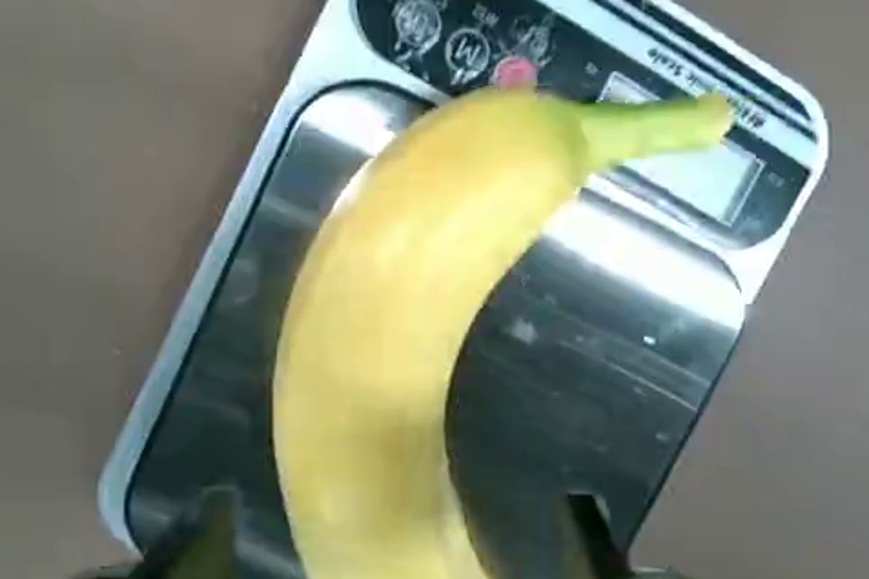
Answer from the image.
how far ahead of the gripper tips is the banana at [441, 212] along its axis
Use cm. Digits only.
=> 0.8
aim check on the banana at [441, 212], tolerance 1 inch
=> No.
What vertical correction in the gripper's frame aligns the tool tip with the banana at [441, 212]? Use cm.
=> 6.6 up
